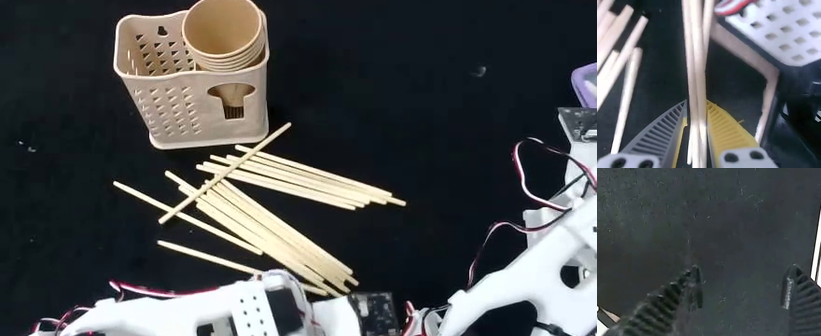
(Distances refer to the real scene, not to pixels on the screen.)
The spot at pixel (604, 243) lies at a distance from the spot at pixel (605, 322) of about 71 mm.
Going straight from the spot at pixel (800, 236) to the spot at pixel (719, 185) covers 83 mm.
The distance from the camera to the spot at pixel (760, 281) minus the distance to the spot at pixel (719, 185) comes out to 38 mm.
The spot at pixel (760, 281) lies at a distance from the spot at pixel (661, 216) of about 105 mm.
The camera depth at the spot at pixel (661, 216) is 227 mm.
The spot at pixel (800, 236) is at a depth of 244 mm.
